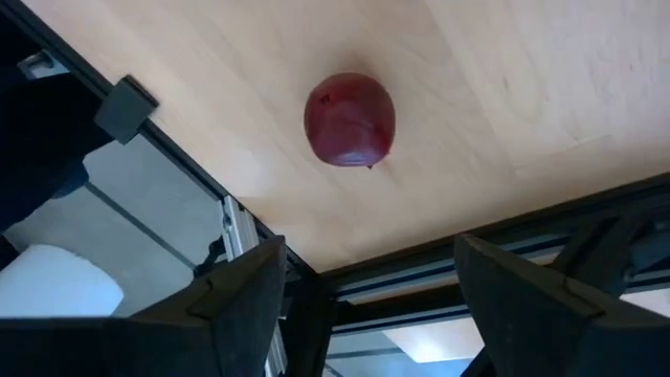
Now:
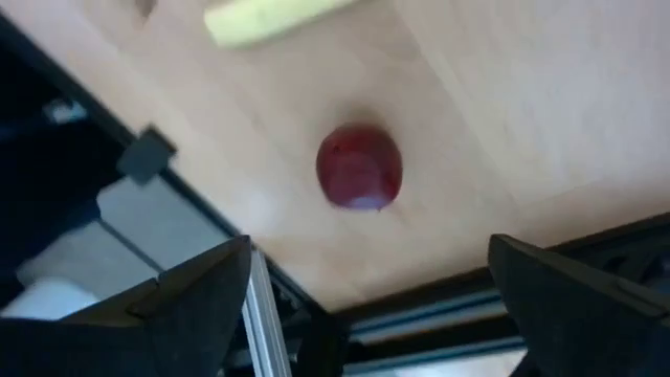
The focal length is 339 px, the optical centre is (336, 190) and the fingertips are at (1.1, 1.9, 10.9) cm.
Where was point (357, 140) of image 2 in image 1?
[348, 91]
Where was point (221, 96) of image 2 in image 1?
[203, 43]
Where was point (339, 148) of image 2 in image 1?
[328, 99]
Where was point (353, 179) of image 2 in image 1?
[342, 133]
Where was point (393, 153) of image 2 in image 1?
[385, 105]
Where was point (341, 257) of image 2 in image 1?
[331, 218]
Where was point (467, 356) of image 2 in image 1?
[451, 317]
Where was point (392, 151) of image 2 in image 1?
[384, 103]
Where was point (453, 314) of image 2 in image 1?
[441, 276]
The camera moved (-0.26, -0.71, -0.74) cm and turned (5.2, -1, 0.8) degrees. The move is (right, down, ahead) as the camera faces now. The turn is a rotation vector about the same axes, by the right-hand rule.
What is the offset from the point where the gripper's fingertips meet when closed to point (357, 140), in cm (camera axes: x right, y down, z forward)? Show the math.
In image 1: (348, 91)
Lens distortion: small
Without the rotation = (348, 91) rotated by (-5.2, 1, -0.8) degrees = (352, 123)
Shift in y = 123 − 140 = -17 px
Pixels from centre = 123 − 190 = -67 px
Depth = (focal length × move down − pixels from centre × move ahead) ÷ shift = (339 × (-0.71) − (-67) × (-0.74)) ÷ (-17) = (-240.69 − 49.58) ÷ (-17) = -290.27 ÷ (-17) = 17.1 cm
Right of the camera = (x − centre x) × depth ÷ focal length = (357 − 336) × 17.1 ÷ 339 = 1.1 cm
Down from the camera = (y − centre y) × depth ÷ focal length = (140 − 190) × 17.1 ÷ 339 = -2.5 cm
Offset = (right, down, depth) − fingertips = (1.1, -2.5, 17.1) − (1.1, 1.9, 10.9) = (0.0, -4.4, 6.2) cm
Between the fingers? no
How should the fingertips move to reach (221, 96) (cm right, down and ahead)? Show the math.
In image 1: (203, 43)
Lens distortion: small, but there's too little parallax to triangulate reliably
Depth by eye ≈ 19.8 cm
Right of the camera = (x − centre x) × depth ÷ focal length = (221 − 336) × 19.8 ÷ 339 = -6.7 cm
Down from the camera = (y − centre y) × depth ÷ focal length = (96 − 190) × 19.8 ÷ 339 = -5.5 cm
Offset = (right, down, depth) − fingertips = (-6.7, -5.5, 19.8) − (1.1, 1.9, 10.9) = (-7.8, -7.4, 8.9) cm
Between the fingers? no
